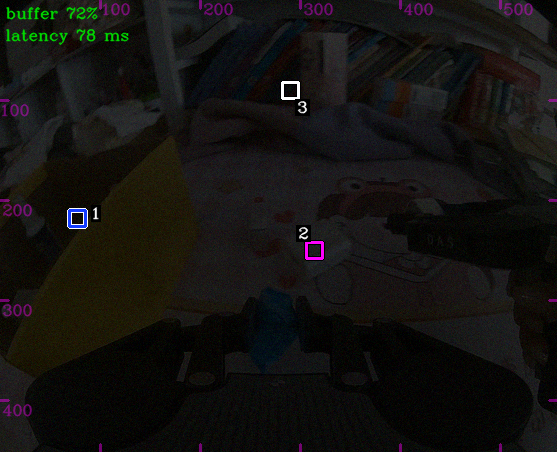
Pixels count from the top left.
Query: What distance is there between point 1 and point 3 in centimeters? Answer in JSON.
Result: {"value_cm": 46.1}
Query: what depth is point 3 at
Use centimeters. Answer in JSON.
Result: {"value_cm": 47.5}
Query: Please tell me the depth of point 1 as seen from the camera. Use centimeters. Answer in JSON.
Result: {"value_cm": 29.5}
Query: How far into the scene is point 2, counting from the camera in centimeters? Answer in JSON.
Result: {"value_cm": 22.3}
